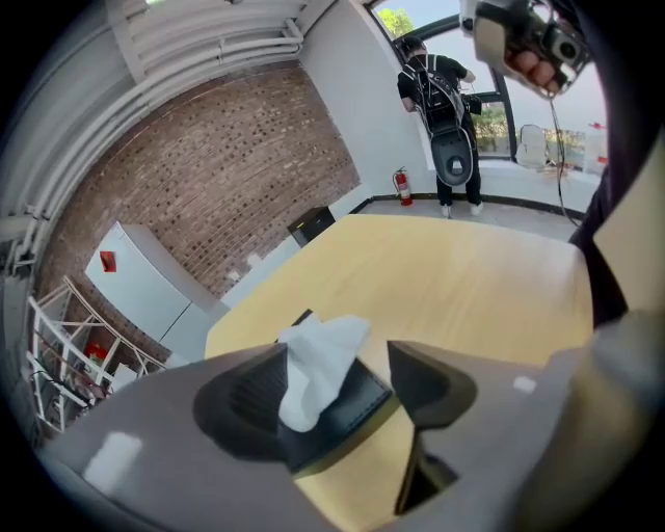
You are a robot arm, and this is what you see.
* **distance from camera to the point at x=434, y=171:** 1.456 metres
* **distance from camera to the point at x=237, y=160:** 1.307 metres
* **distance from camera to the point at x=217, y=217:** 1.359 metres
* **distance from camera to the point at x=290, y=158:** 1.633 metres
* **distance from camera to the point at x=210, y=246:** 1.380 metres
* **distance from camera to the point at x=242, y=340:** 0.293 metres
